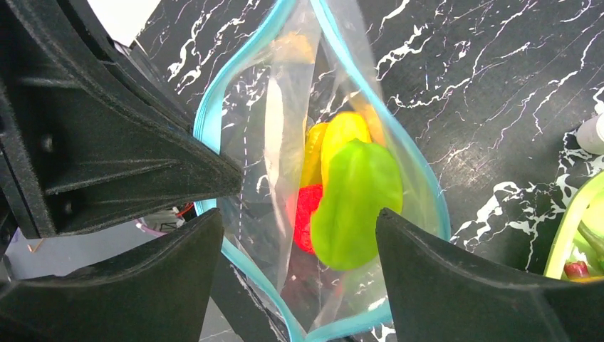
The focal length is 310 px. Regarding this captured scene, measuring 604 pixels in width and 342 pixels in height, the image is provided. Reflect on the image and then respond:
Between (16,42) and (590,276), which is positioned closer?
(16,42)

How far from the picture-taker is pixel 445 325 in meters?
0.078

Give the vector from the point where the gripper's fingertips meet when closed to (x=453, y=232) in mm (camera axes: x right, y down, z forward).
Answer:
(159, 42, 170)

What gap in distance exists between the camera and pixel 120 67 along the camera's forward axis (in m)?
0.119

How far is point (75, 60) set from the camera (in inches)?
3.57

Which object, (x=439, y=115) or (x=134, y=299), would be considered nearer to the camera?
(x=134, y=299)

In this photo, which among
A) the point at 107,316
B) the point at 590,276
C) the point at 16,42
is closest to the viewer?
the point at 107,316

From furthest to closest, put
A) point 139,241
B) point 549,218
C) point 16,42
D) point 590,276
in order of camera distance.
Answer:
point 139,241, point 549,218, point 590,276, point 16,42

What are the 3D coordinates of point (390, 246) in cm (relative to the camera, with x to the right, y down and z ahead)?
(3.6, 2.9, 12.6)

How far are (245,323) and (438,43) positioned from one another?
1.361 feet

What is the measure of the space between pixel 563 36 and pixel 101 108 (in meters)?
0.391

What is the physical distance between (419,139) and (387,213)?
0.231m

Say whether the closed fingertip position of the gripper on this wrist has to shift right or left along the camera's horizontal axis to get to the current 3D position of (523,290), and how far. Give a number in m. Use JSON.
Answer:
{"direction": "right", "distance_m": 0.039}

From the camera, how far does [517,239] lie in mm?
297

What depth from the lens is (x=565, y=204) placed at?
0.285 meters

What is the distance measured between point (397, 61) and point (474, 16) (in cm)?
8.9

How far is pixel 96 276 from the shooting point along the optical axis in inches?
2.72

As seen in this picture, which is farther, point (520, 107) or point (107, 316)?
point (520, 107)

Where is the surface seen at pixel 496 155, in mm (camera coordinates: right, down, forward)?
(197, -19, 310)

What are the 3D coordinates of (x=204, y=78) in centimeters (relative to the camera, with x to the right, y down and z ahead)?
(-14.9, -14.5, 46.8)

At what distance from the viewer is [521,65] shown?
308 millimetres

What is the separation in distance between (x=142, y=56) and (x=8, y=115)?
0.518 metres

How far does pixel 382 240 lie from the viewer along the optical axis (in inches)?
5.39

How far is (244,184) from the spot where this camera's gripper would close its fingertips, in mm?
36

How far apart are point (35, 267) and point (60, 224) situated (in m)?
0.660

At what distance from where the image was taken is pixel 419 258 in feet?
0.311

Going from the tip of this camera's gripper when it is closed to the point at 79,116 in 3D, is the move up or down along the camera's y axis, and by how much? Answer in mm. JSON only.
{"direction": "up", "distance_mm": 39}
